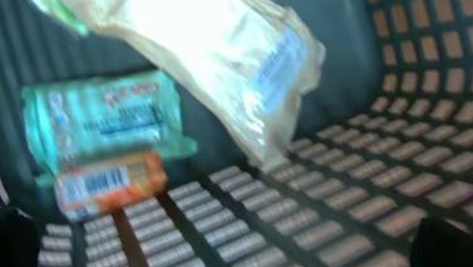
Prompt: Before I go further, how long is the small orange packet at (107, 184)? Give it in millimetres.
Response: 74 mm

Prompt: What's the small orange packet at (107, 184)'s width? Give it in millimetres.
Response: 37 mm

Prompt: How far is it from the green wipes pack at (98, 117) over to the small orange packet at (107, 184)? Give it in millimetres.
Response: 57 mm

